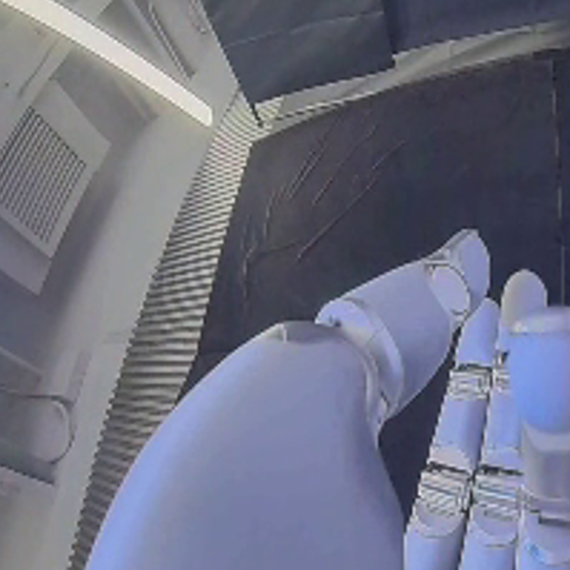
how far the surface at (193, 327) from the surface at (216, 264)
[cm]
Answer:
18 cm.
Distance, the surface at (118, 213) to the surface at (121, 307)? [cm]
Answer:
57 cm.
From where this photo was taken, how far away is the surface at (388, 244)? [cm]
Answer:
90 cm.
